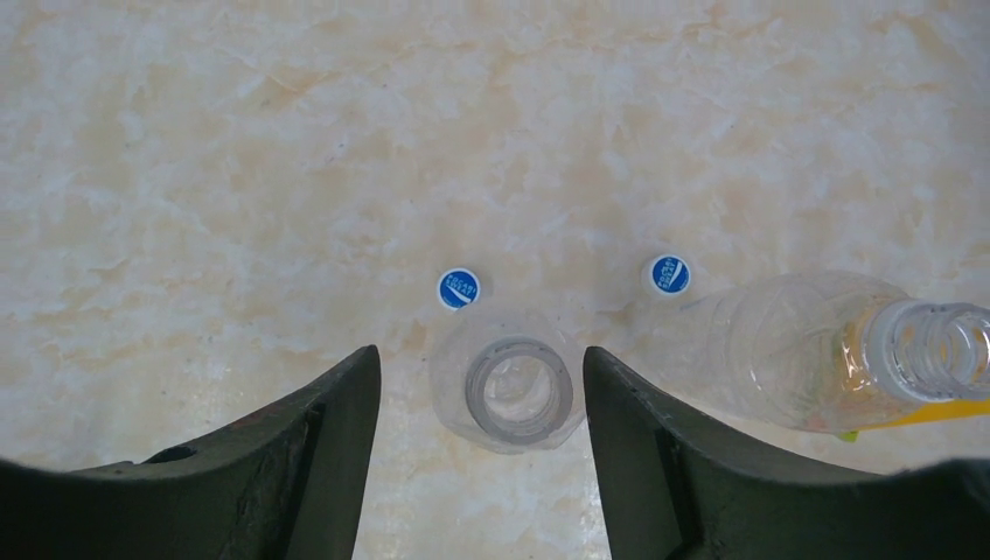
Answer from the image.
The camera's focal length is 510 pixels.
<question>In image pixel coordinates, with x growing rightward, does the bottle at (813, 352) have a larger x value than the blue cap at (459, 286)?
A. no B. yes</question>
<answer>B</answer>
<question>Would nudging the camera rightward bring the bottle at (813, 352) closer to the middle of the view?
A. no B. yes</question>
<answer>B</answer>
